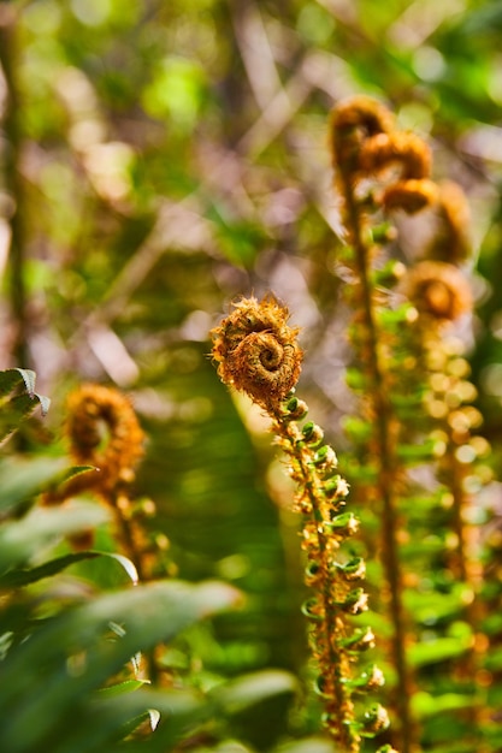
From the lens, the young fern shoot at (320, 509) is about 40 cm away.
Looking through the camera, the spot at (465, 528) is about 59 cm away.
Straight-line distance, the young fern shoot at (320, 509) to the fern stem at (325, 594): 2 cm.
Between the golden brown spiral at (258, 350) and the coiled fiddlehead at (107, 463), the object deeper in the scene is the coiled fiddlehead.
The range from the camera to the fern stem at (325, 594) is 40 cm.
